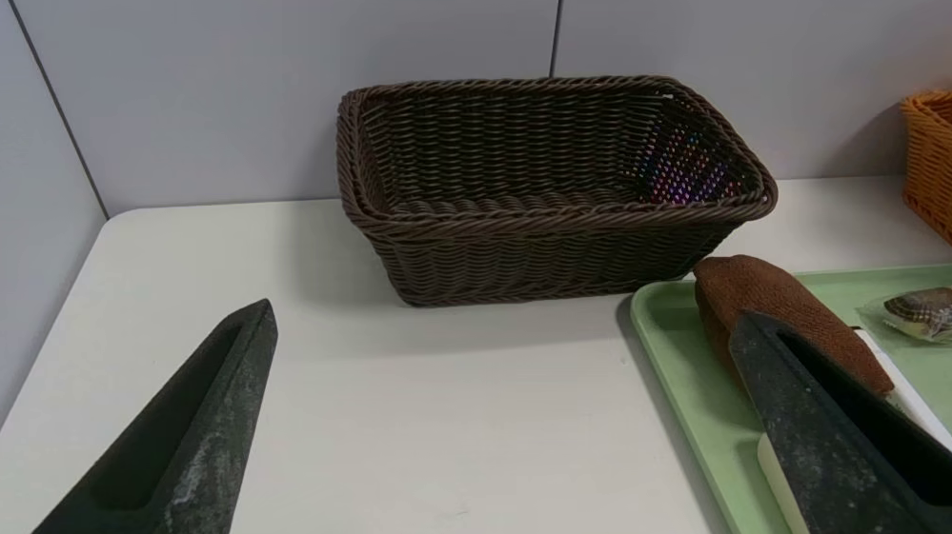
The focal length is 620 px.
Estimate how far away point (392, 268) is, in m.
0.436
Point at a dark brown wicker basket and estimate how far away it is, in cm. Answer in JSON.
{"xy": [551, 187], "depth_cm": 57.3}
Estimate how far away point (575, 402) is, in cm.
40.6
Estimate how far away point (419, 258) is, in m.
0.414
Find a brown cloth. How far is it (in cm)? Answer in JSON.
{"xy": [741, 286], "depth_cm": 40.3}
